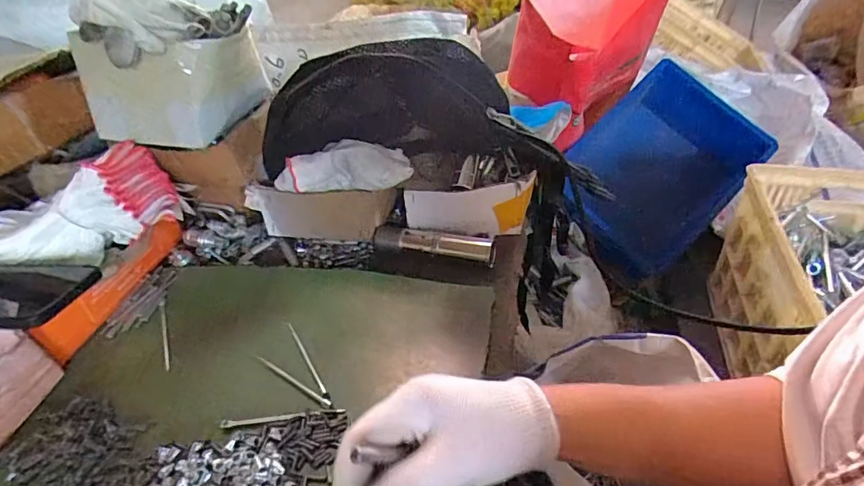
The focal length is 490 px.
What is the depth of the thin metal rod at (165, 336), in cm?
43.3
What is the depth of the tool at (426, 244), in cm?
48.9
